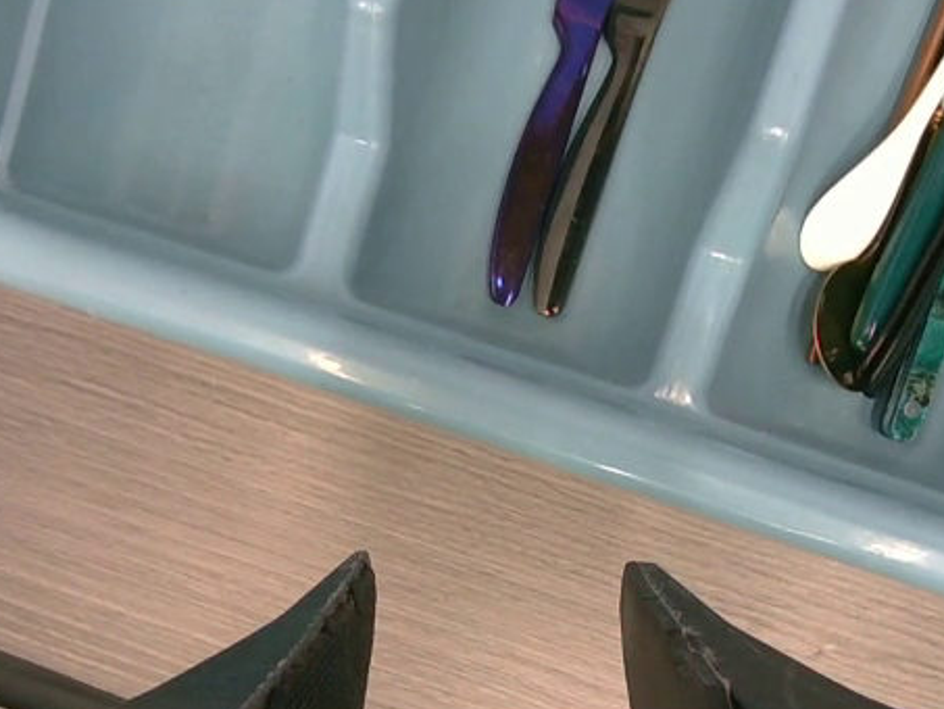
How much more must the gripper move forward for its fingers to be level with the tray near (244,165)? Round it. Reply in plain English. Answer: Along the tool axis, the tray near (244,165) sits beyond the tool tip by 20 cm.
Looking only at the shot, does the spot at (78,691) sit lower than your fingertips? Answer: Yes.
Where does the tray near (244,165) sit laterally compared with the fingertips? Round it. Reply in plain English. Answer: For the fingers to line up with the tray near (244,165), the hand should shift 10 cm to the left.
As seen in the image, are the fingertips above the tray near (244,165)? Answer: No.
